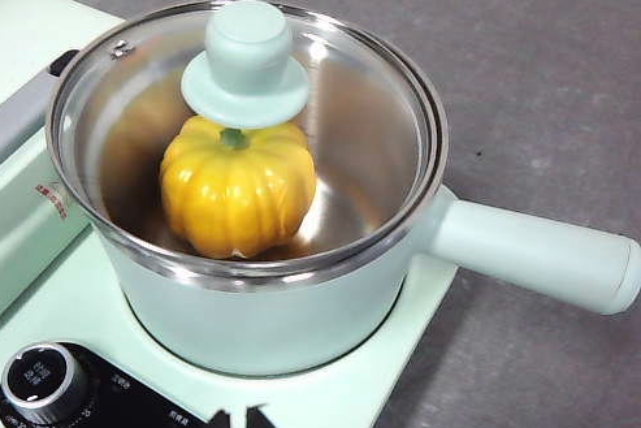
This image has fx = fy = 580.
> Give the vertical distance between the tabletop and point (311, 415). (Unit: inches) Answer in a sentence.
It's 2.1 in up.
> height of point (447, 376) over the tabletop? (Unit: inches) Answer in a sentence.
It's 0.0 in up.
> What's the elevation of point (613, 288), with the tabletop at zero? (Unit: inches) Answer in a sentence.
It's 4.5 in up.
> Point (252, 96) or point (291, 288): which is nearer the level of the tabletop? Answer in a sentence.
It's point (291, 288).
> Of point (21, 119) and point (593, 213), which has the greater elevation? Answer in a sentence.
Point (21, 119) is higher.
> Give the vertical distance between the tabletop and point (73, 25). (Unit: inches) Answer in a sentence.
Its height is 3.5 in.
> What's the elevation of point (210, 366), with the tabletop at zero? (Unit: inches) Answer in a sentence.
Its height is 2.3 in.
